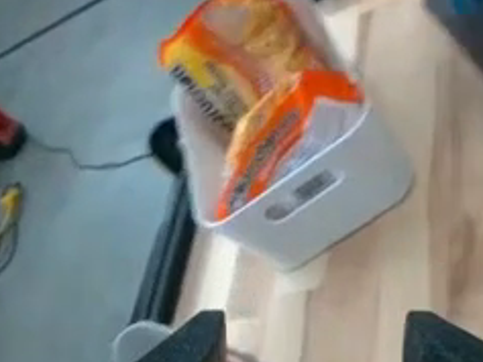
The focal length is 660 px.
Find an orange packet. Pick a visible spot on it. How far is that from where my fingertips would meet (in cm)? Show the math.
Where the fingertips would meet: at (317, 339), depth ~ 11.0 cm
Orange packet: at (276, 125), depth ~ 42.6 cm
Ahead = object depth - fingertip depth = 42.6 - 11.0 = 31.6 cm
Right of the fingertips ~ 0.3 cm
Down from the fingertips ~ -8.3 cm
Total distance = sqrt(ahead**2 + right**2 + down**2) = sqrt(31.6**2 + 0.3**2 + (-8.3)**2) = 32.7 cm
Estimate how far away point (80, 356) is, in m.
2.03
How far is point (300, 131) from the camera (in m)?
0.41
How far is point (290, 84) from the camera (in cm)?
42.5
